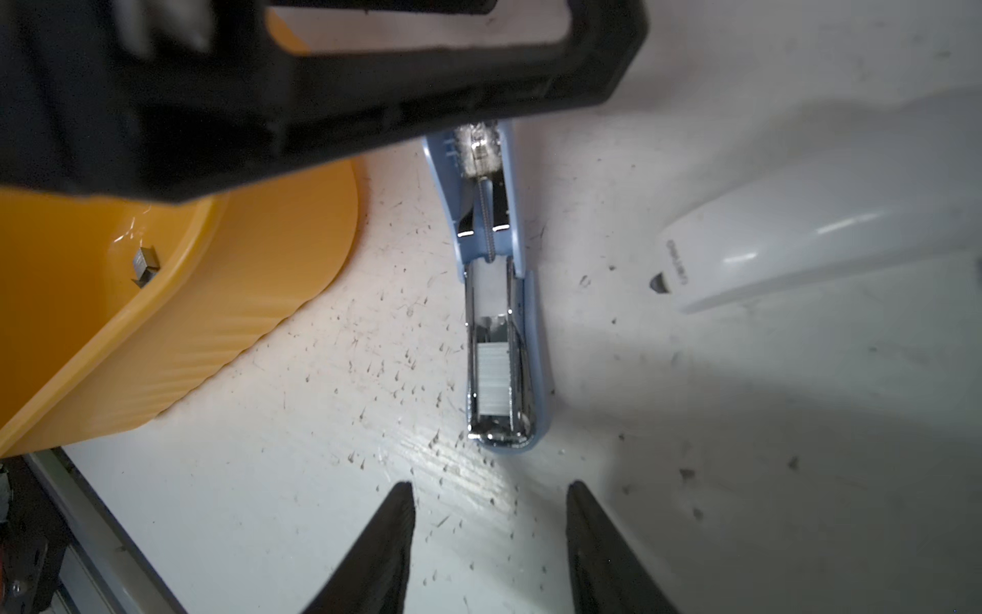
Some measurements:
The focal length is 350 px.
Lining up the fingers on the yellow plastic tray at x=107, y=348 means moving them 12 cm left and 3 cm up.
The yellow plastic tray at x=107, y=348 is at a depth of 11 cm.
